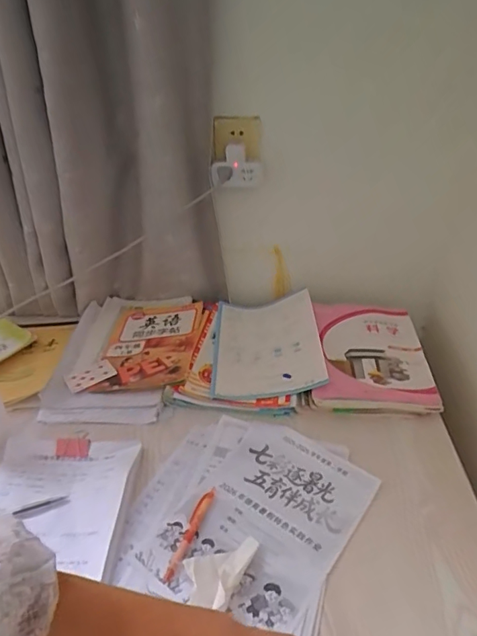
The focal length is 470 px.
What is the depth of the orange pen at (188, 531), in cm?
61.2
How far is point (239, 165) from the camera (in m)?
0.86
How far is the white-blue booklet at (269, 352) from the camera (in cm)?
90.5
